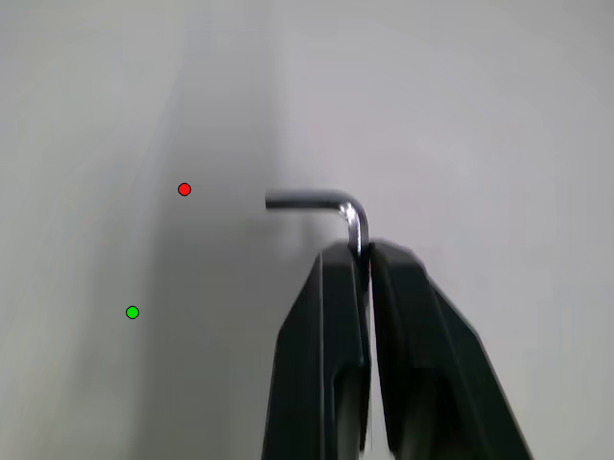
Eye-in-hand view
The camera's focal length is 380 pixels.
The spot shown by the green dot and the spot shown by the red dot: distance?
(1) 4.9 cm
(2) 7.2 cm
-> (1) 4.9 cm
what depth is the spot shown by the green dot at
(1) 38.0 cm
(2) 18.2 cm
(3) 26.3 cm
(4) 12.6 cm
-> (4) 12.6 cm
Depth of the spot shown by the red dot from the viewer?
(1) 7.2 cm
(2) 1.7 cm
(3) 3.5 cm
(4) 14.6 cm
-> (4) 14.6 cm
